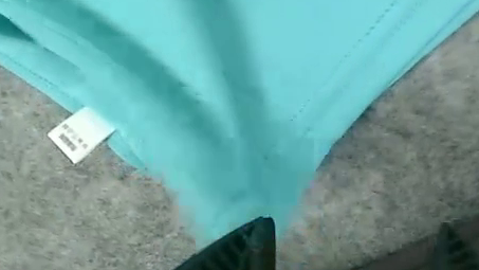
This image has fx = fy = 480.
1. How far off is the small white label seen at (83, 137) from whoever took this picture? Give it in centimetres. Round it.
18 cm
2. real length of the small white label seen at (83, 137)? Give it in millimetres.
21 mm
